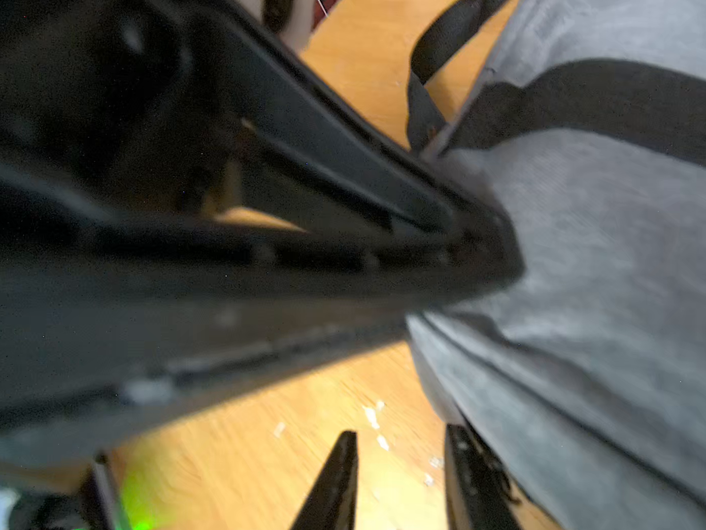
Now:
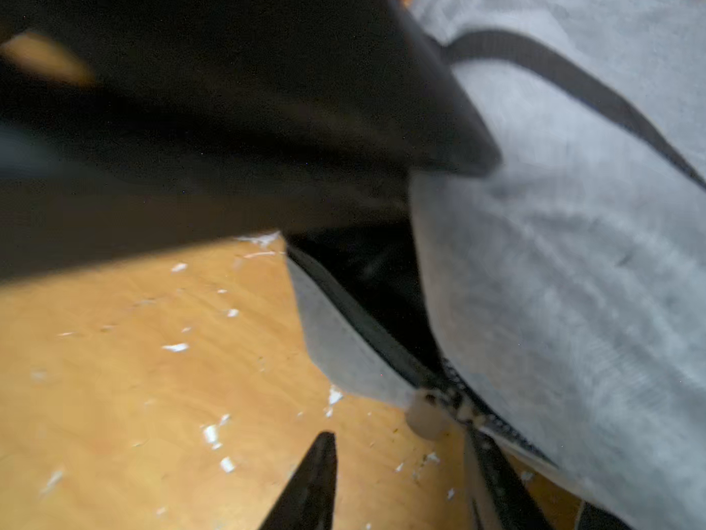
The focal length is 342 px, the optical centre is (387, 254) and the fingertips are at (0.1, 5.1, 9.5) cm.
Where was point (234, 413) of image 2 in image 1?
[387, 402]
